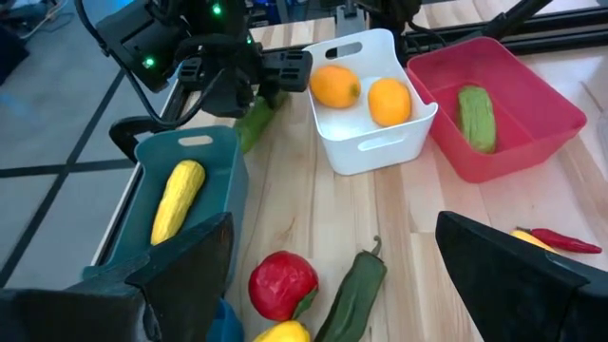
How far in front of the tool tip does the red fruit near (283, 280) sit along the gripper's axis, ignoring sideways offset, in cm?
Approx. 13.6 cm.
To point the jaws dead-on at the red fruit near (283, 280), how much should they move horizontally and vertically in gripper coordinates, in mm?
Aligning the claw with the red fruit near (283, 280) in gripper coordinates takes 32 mm to the left and 133 mm down.
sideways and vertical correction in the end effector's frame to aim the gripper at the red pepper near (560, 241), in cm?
Aligning the claw with the red pepper near (560, 241) in the gripper frame takes 24.5 cm to the right and 11.3 cm down.
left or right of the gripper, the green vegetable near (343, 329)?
Right, judging by the image.
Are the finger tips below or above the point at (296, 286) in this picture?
In the picture, the finger tips are above the point at (296, 286).
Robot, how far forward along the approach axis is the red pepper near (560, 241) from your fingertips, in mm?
170 mm from the fingertips.
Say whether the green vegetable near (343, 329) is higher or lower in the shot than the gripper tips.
In the shot, the green vegetable near (343, 329) appears lower than the gripper tips.
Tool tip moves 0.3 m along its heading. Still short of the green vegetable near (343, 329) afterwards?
no
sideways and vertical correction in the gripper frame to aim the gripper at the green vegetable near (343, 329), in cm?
Move 2.3 cm to the right and 17.5 cm down.
